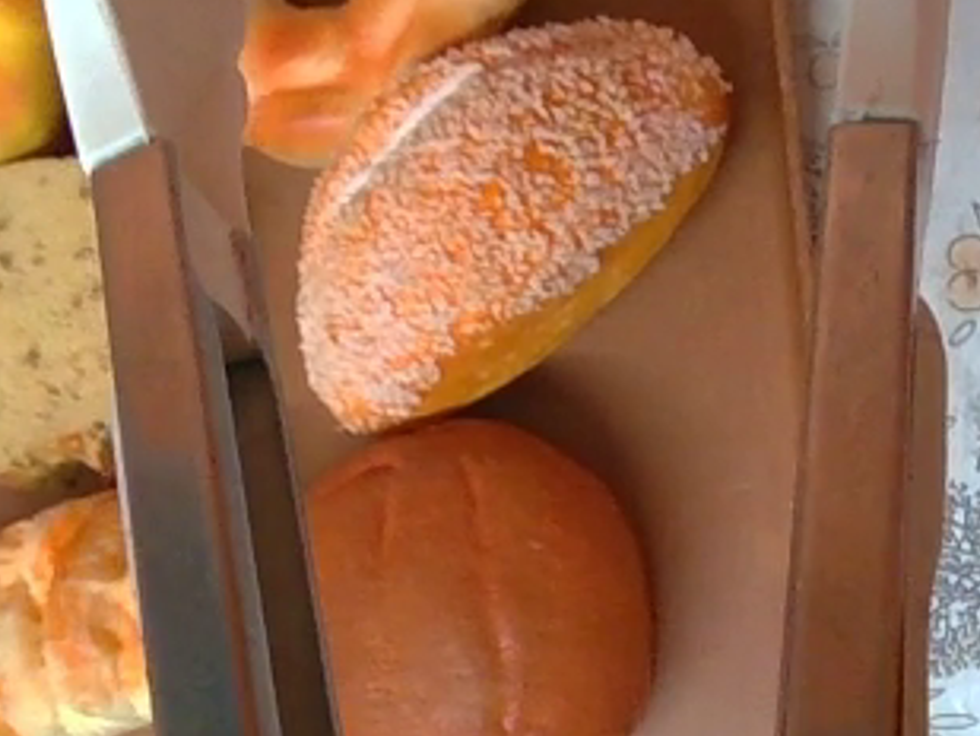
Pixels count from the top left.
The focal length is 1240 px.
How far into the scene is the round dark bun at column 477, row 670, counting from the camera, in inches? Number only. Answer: 9.6
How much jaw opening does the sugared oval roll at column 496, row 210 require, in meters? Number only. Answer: 0.064
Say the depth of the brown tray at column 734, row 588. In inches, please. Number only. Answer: 10.8
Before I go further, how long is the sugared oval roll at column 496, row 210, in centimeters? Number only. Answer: 10.8
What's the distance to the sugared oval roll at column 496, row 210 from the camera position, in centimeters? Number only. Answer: 24.2
